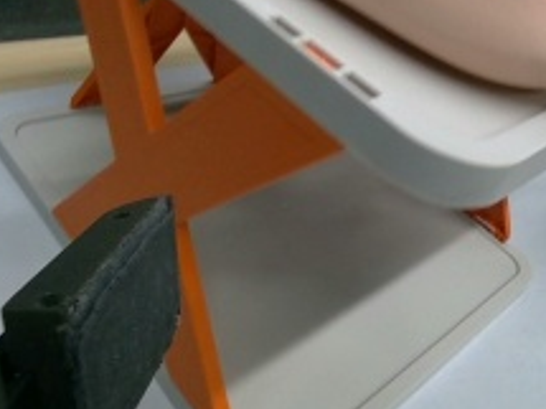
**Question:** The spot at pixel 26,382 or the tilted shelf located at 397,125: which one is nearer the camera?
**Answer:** The spot at pixel 26,382.

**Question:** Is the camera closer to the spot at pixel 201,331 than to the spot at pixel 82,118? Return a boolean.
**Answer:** True

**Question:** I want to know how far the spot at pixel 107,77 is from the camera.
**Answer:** 200 mm.

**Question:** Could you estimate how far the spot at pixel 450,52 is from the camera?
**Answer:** 138 mm.

